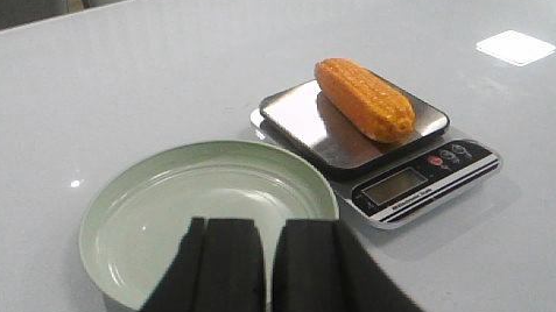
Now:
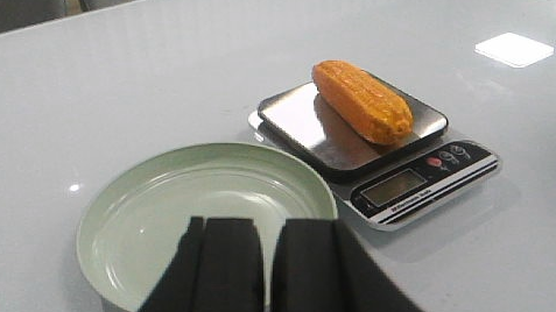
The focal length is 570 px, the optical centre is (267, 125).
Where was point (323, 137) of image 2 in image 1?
[325, 135]
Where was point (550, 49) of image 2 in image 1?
[552, 47]
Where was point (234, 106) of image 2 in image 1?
[236, 104]
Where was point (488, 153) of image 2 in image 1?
[489, 152]
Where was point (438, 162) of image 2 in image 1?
[439, 161]
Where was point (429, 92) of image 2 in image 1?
[430, 90]
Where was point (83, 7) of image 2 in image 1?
[85, 3]
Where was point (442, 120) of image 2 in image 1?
[443, 119]
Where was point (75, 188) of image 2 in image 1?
[76, 184]
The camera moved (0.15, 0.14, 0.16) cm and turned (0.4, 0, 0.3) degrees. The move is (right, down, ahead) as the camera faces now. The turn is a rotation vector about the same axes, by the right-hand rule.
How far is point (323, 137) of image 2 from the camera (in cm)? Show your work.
In image 1: (325, 135)
Lens distortion: small
Corrected for the turn = (325, 135) rotated by (-0.4, 0, -0.3) degrees = (325, 139)
Parallax in x = 325 - 323 = 2 px, too small to triangulate
Depth by eye ≈ 50.6 cm
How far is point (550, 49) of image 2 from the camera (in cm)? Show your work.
In image 1: (552, 47)
Lens distortion: small
Corrected for the turn = (552, 47) rotated by (-0.4, 0, -0.3) degrees = (551, 50)
Parallax in x = 551 - 550 = 1 px, too small to triangulate
Depth by eye ≈ 71.1 cm
